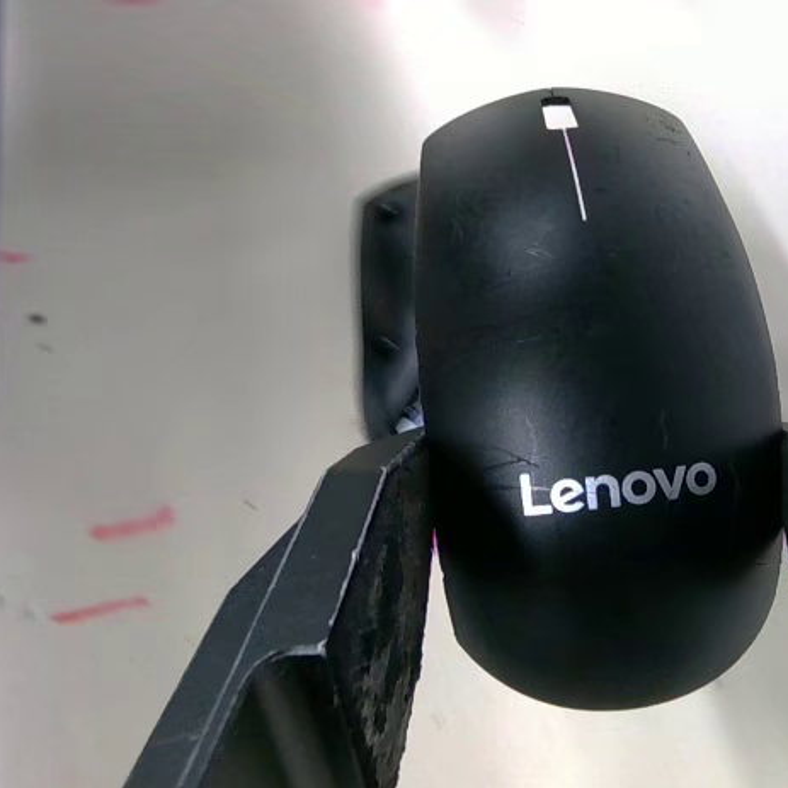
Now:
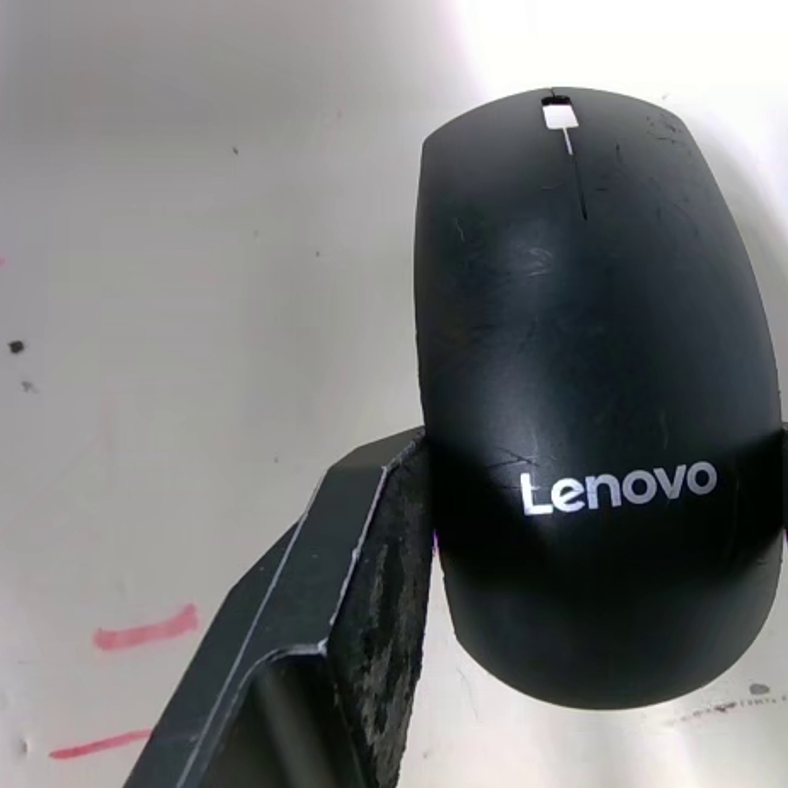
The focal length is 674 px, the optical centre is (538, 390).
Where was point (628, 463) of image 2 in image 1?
moved
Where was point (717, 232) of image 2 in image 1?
on the gripper
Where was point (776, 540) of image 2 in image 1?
on the gripper
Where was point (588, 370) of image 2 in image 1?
moved
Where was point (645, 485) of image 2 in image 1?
moved
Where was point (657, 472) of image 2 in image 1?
moved
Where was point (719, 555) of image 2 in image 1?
on the gripper
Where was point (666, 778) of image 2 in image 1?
hidden
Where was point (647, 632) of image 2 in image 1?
on the gripper
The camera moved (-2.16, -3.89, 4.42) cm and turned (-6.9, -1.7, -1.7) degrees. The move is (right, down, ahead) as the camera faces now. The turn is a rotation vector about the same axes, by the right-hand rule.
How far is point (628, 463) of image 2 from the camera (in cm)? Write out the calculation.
Same point in image 1: it moved, so can't triangulate
Estimated depth ≈ 8.3 cm
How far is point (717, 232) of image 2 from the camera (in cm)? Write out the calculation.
Same point in image 1: it moves with the camera, so can't triangulate
Estimated depth ≈ 10.5 cm
